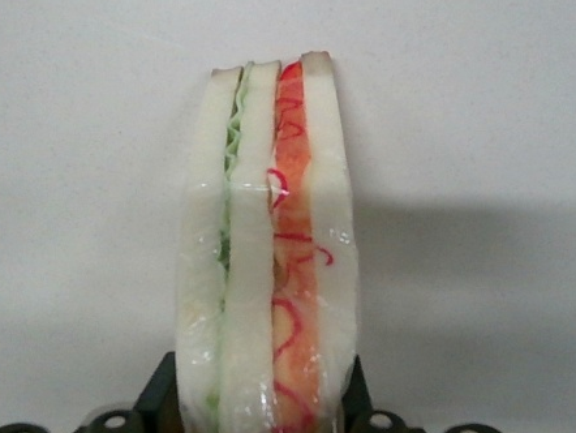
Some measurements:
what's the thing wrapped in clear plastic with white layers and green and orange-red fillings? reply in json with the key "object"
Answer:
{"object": "sandwich"}
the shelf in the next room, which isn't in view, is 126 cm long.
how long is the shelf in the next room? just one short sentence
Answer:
the shelf in the next room is 126 cm long.
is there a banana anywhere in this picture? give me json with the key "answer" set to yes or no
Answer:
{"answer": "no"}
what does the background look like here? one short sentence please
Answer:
it's a plain, pale grey-white surface with a soft shadow on the right.
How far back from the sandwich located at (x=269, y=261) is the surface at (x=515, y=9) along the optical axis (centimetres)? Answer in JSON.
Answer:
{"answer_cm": 4.7}
